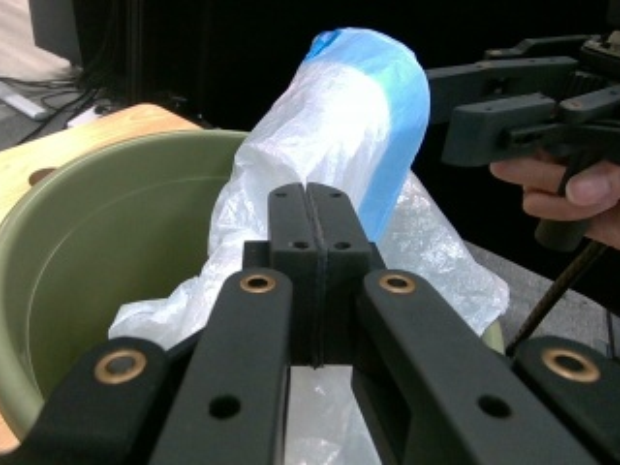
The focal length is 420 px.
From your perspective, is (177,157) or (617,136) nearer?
(617,136)

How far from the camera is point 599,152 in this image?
0.18 meters

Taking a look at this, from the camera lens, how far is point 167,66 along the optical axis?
63.48 inches

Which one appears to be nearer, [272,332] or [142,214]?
[272,332]

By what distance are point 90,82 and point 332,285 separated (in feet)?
7.05

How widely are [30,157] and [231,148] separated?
378 millimetres

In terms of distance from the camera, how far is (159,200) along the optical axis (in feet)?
0.83

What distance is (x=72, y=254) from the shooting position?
0.20 m

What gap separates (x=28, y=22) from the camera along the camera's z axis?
2.33 m

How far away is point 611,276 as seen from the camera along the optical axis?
4.262 feet

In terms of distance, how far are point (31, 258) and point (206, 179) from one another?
0.394 feet

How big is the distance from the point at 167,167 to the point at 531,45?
21.5 centimetres

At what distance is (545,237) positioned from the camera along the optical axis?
0.858 feet

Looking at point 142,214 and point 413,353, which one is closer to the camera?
point 413,353

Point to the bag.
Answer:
[372,126]

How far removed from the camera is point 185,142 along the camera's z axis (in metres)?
0.25

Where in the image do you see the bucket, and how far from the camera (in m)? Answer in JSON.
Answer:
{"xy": [92, 241], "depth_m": 0.217}

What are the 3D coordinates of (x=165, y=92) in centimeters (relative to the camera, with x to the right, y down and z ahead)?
(-59.2, -57.5, 167.8)

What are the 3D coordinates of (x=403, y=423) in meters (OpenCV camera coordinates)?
(0.015, 0.032, 0.071)
